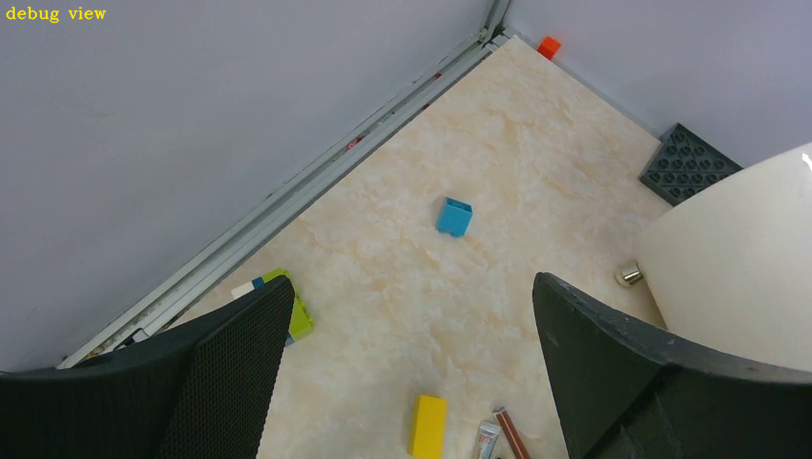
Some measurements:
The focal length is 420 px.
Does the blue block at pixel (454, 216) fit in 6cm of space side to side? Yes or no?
yes
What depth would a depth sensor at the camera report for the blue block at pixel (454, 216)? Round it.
approx. 45cm
